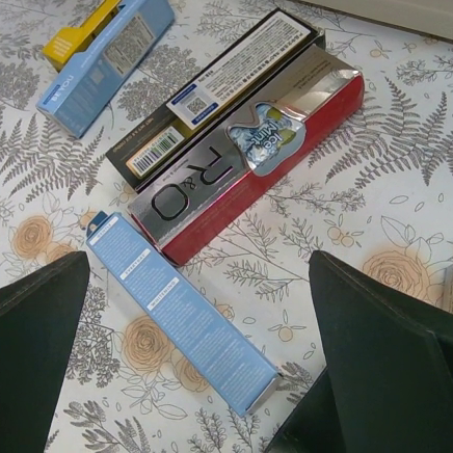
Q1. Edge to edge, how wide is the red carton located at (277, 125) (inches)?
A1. 2.3 inches

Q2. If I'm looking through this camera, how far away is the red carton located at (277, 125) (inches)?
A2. 11.2 inches

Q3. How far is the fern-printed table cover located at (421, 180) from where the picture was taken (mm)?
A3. 281 millimeters

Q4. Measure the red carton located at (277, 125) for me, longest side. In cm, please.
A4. 18.3 centimeters

